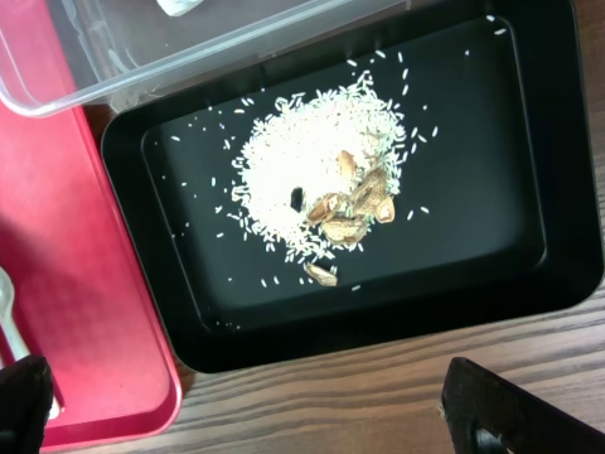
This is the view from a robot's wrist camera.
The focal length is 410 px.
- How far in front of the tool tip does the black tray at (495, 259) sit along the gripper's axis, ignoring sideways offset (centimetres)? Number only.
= 16.9
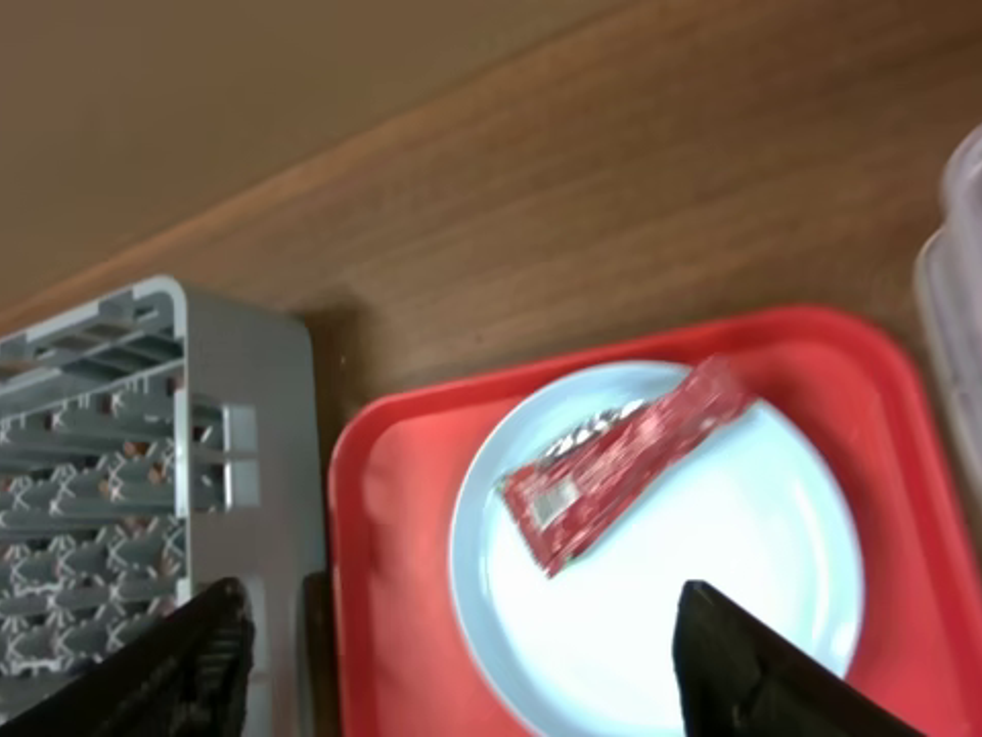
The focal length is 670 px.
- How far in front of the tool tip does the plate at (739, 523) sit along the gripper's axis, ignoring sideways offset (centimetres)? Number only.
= 17.4
